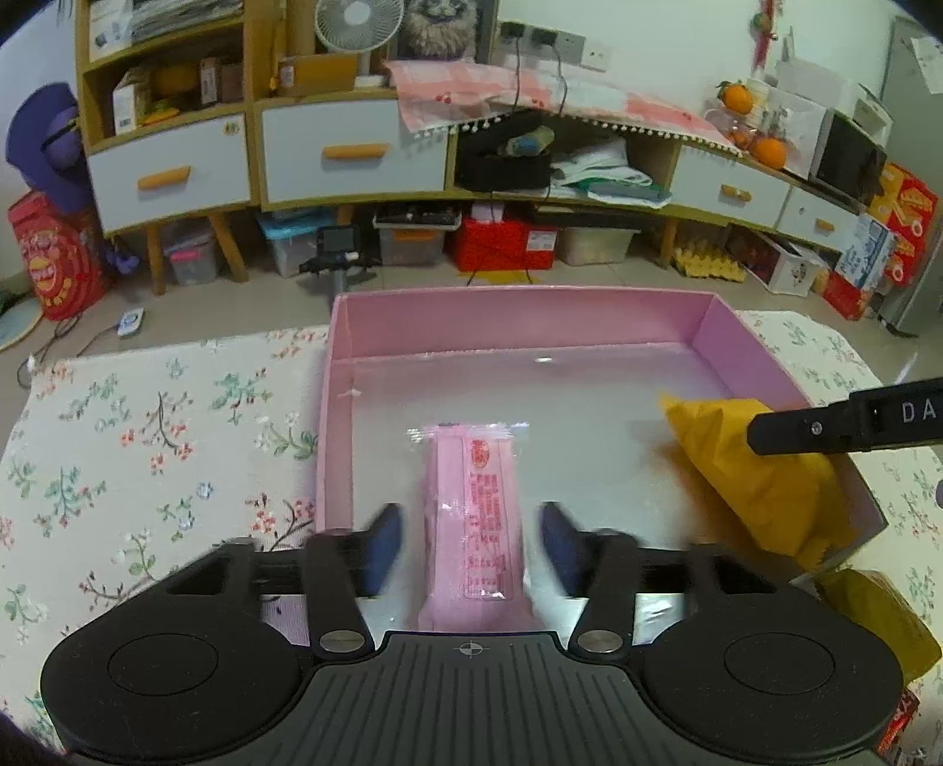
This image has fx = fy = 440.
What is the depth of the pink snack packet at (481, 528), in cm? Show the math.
True size ≈ 3.4 cm
Endpoints: (426, 528), (521, 528)
Size in the image = 521 - 426 = 95 px
Depth = focal length * true size / size in the image = 440 * 3.4 / 95 = 15.7 cm
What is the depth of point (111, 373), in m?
0.222
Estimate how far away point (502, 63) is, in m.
0.830
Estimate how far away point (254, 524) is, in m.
0.173
